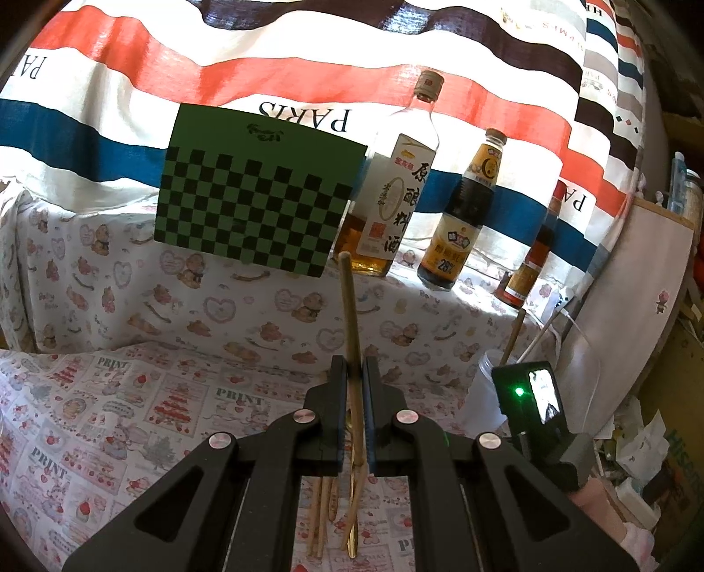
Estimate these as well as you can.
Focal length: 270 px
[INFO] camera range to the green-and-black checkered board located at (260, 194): 21.1 cm.
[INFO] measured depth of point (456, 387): 42.1 cm.
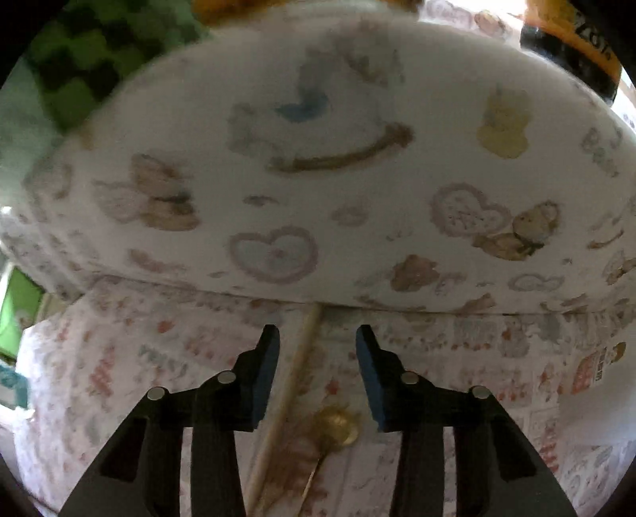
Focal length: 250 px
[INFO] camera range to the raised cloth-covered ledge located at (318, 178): 6.5 cm.
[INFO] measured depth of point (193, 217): 8.1 cm.
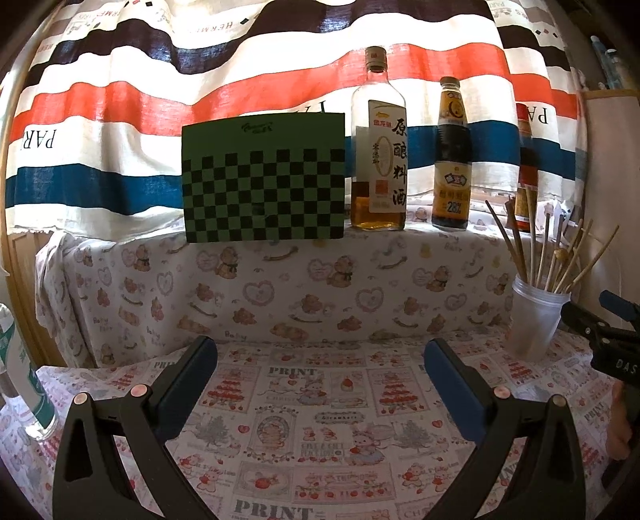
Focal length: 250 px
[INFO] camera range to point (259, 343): 31.2 cm.
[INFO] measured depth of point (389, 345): 30.8 cm.
